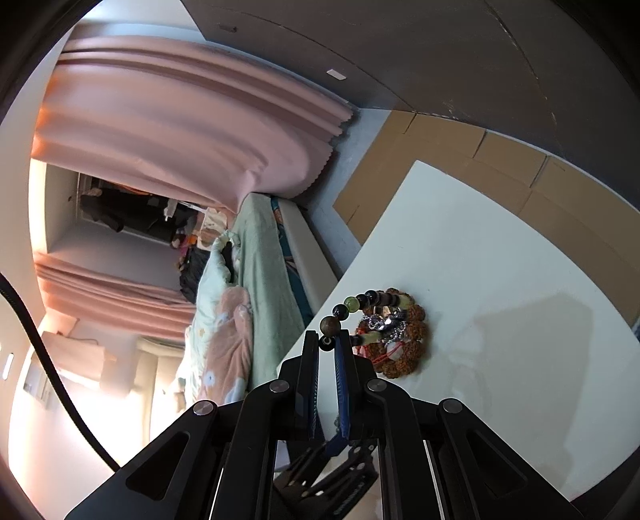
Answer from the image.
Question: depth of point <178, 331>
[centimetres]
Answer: Roughly 210.7 centimetres.

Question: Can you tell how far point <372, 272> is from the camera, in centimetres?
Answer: Roughly 29.9 centimetres.

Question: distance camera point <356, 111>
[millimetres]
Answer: Roughly 1452 millimetres.

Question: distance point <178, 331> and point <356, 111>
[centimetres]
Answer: Roughly 248.3 centimetres.

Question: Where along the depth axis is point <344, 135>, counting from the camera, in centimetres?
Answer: Roughly 151.1 centimetres.

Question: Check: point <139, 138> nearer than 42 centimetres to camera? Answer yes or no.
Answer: No.

